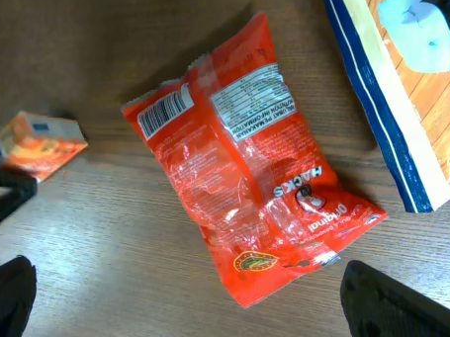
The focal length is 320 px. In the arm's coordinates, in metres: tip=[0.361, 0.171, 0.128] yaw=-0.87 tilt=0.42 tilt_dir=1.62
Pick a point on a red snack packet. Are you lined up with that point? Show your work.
Red snack packet: at (254, 159)
Where the gripper would land: (245, 189)
Gap right in the image ≈ 0.004 m
Gap up in the image ≈ 0.019 m
Image right, in the arm's axes = (cos(yaw), sin(yaw)) = (cos(-0.87), sin(-0.87)) = (0.645, -0.764)
Image up, in the arm's axes = (-sin(yaw), cos(yaw)) = (0.764, 0.645)
Move = gap right * image right + gap up * image up = 0.004 * (0.645, -0.764) + 0.019 * (0.764, 0.645) = (0.017, 0.009) m
Target = tip + move = (0.361, 0.171) + (0.017, 0.009) = (0.378, 0.180) m
Length of the move = sqrt(0.017^2 + 0.009^2) = 0.019 m
Lined up (within 0.02 m)? 0.019 < 0.02, so yes
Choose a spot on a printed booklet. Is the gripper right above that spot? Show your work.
Printed booklet: at (427, 90)
Where the gripper would land: (245, 189)
Gap right in the image ≈ 0.082 m
Gap up in the image ≈ 0.057 m
Image right, in the arm's axes = (cos(yaw), sin(yaw)) = (cos(-0.87), sin(-0.87)) = (0.645, -0.764)
Image up, in the arm's axes = (-sin(yaw), cos(yaw)) = (0.764, 0.645)
Move = gap right * image right + gap up * image up = 0.082 * (0.645, -0.764) + 0.057 * (0.764, 0.645) = (0.096, -0.026) m
Target = tip + move = (0.361, 0.171) + (0.096, -0.026) = (0.457, 0.145) m
Length of the move = sqrt(0.096^2 + (-0.026)^2) = 0.099 m
Lined up (within 0.02 m)? 0.099 >= 0.02, so no
